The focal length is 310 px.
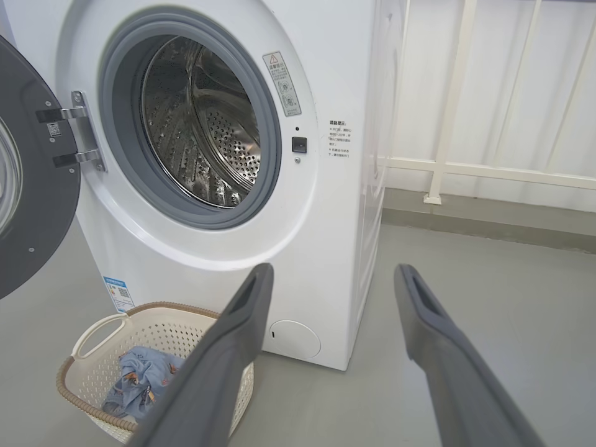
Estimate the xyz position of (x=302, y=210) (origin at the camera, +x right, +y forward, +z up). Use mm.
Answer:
(5, 474, 21)

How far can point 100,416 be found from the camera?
42.4cm

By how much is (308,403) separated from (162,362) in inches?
10.82

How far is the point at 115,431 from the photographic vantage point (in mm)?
457

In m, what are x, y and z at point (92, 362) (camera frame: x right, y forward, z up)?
(-0.351, 0.539, -0.236)

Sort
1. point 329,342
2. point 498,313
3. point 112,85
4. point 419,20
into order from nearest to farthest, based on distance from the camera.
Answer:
point 112,85 < point 329,342 < point 498,313 < point 419,20

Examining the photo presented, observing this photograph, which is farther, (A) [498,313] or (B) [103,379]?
(A) [498,313]

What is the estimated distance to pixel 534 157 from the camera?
3.484 feet

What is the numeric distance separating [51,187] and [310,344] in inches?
20.25

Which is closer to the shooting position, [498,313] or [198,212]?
[198,212]

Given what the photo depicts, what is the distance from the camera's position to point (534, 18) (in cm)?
88.4

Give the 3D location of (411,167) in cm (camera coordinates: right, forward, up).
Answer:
(43.5, 115.2, 21.7)

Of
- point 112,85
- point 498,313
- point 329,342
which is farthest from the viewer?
point 498,313

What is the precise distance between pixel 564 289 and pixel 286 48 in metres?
1.002

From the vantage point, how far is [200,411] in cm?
5.7

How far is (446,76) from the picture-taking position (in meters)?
1.031

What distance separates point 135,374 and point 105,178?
1.158 ft

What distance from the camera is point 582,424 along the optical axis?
0.489 metres

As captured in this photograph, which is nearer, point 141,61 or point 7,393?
point 141,61

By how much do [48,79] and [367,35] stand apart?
0.513 meters

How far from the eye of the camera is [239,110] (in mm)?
801

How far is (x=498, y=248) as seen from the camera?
1.039m

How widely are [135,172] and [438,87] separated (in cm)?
101.0
